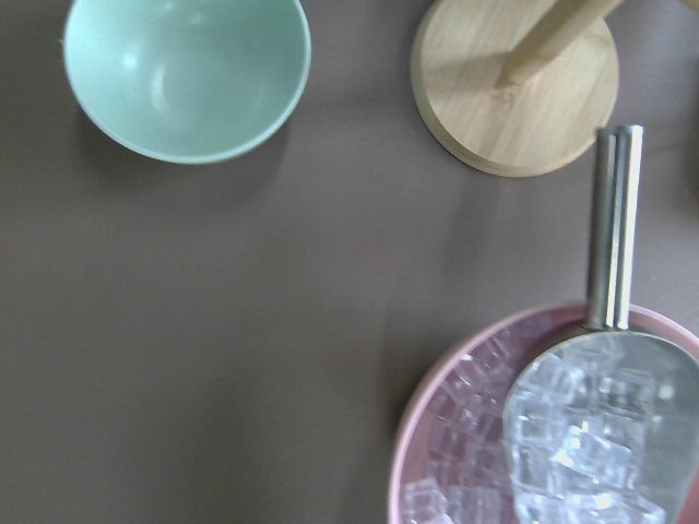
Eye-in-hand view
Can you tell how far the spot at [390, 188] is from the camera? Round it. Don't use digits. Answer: Fourteen inches
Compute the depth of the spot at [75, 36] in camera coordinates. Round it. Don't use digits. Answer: Eleven inches
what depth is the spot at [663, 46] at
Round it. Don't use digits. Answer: Fifteen inches
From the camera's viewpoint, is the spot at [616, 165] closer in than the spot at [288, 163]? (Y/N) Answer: Y
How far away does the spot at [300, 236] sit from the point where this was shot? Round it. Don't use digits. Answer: Thirteen inches
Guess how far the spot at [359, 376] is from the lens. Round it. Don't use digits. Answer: Thirteen inches
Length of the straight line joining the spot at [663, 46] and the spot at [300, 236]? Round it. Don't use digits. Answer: Twelve inches
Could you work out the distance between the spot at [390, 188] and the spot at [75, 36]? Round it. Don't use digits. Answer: Eight inches
